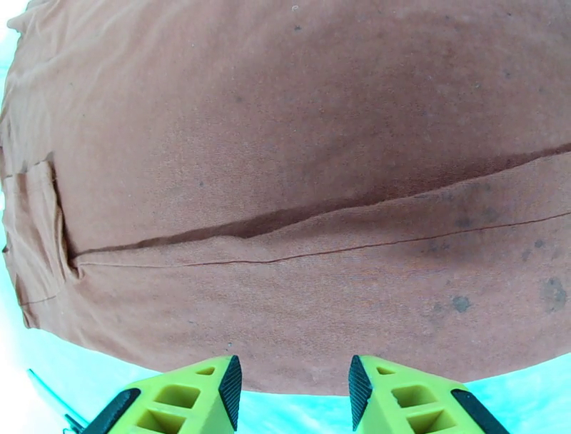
Operator: Can you tell how far the T-shirt at pixel x=285, y=143 is from the camera? In cm, please. No need to be exact. Answer in a sentence.
Robot: The range from the camera to the T-shirt at pixel x=285, y=143 is 13 cm.
Operator: Which would the camera see as farther away: the surface at x=457, y=193 or the surface at x=266, y=356? Answer in a sentence.
Robot: Of the surface at x=457, y=193 and the surface at x=266, y=356, the more remote from the camera is the surface at x=266, y=356.
Operator: How far from the camera would you say the surface at x=242, y=12 is? In cm, please. No need to be exact. Answer in a sentence.
Robot: In this image, the depth of the surface at x=242, y=12 is roughly 13 cm.
Operator: Verify: the surface at x=420, y=93 has smaller depth from the camera than the surface at x=304, y=320.
Robot: yes
Operator: What's the depth of the surface at x=109, y=19 in this frame? In cm, please. No need to be exact. Answer in a sentence.
Robot: From where the picture was taken, the surface at x=109, y=19 is about 15 cm away.
Operator: How far back from the lens is the surface at x=410, y=289? In cm, please. No need to be exact. Answer in a sentence.
Robot: The camera sees the surface at x=410, y=289 at a depth of 13 cm.
